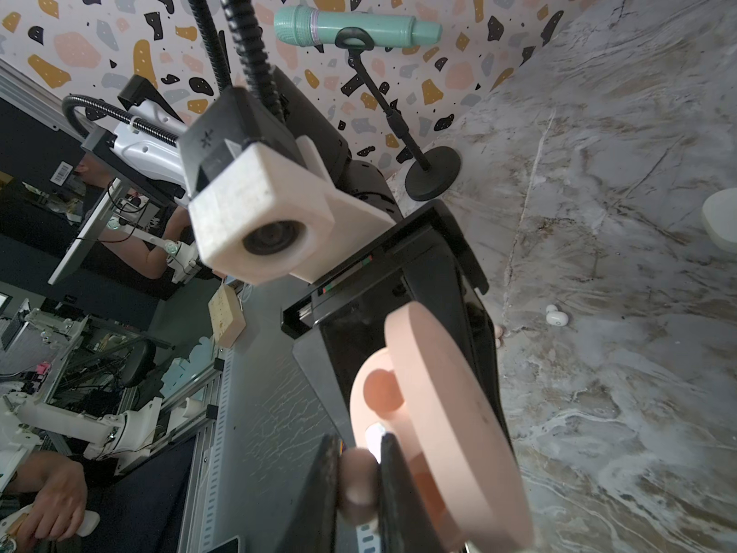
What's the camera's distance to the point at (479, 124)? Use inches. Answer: 23.5
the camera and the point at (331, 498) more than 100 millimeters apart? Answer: nope
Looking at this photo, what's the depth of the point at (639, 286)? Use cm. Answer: 33.5
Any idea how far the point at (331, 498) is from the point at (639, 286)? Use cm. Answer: 40.0
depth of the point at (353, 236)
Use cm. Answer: 14.0
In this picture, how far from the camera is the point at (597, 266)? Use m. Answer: 0.368
